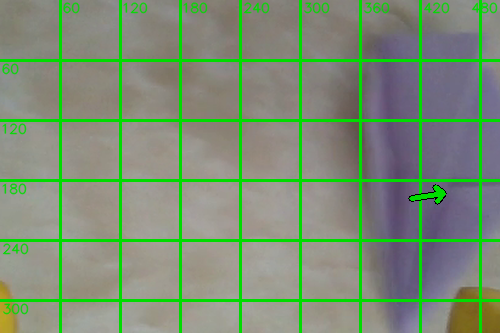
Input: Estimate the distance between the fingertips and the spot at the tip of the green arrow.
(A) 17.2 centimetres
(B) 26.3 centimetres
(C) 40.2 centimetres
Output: B
